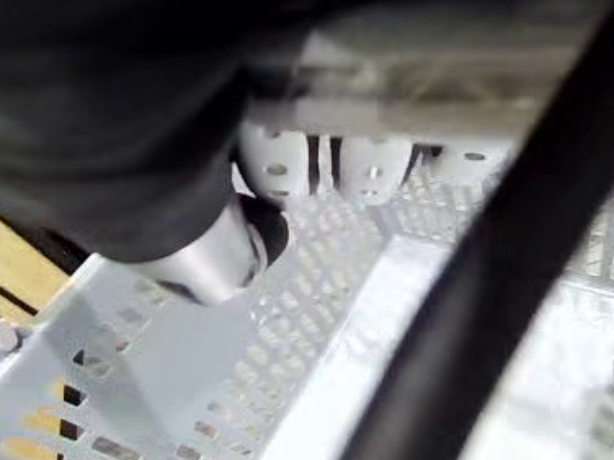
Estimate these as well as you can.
Operator: How far from the camera would you say the spot at pixel (364,310) is? (Unit: mm) Roughly is fine.
Robot: approx. 377 millimetres
Operator: Which is the closer of the two, the spot at pixel (397,18) or the spot at pixel (193,276)?
Robot: the spot at pixel (397,18)
Operator: Give me the depth of the spot at pixel (75,322). (Unit: mm) Roughly is fine.
Robot: approx. 194 millimetres
Operator: Check: the spot at pixel (26,369) nearer than 90 millimetres to camera?
Robot: no
Operator: please estimate depth for the spot at pixel (286,145)
(Unit: mm) Roughly is fine.
Robot: approx. 95 millimetres
Operator: How far away from the viewer does the spot at pixel (200,212) sit? (Unit: mm) Roughly is fine.
Robot: approx. 87 millimetres
